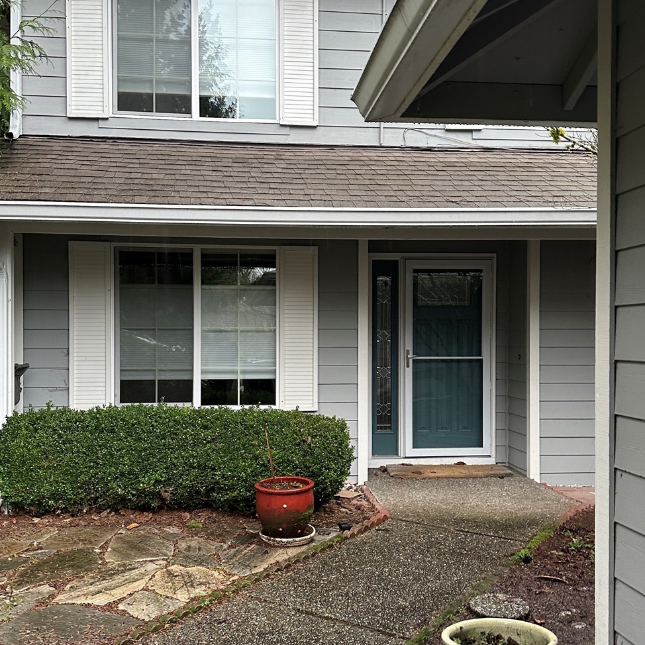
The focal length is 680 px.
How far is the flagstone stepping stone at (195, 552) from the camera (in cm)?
458.2
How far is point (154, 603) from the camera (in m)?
3.74
